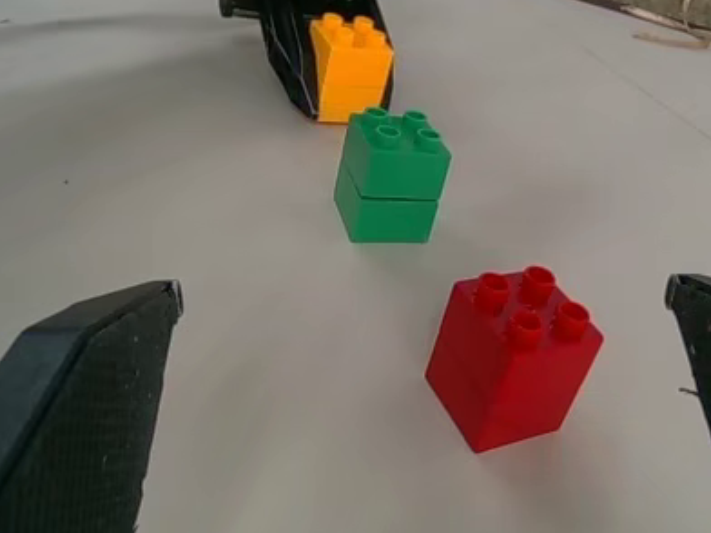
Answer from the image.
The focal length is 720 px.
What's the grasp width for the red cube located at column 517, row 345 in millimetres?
48 mm
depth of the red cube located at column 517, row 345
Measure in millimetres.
178 mm
